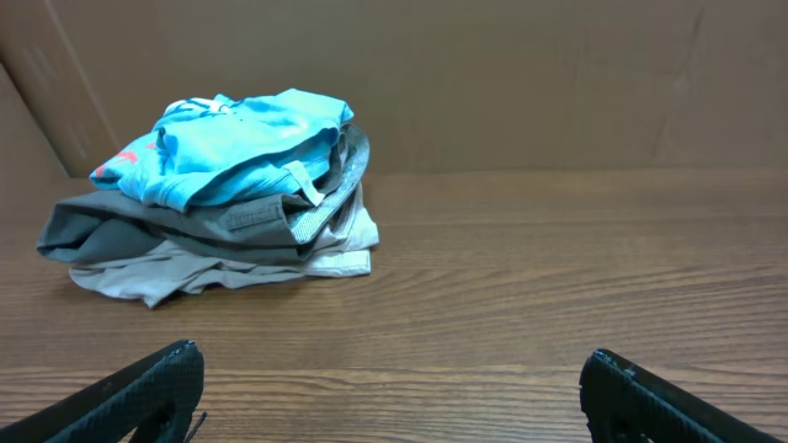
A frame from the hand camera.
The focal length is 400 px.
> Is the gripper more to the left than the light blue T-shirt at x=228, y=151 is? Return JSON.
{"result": false}
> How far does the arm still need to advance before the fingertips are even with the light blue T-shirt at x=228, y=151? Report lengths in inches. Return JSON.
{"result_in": 10.3}
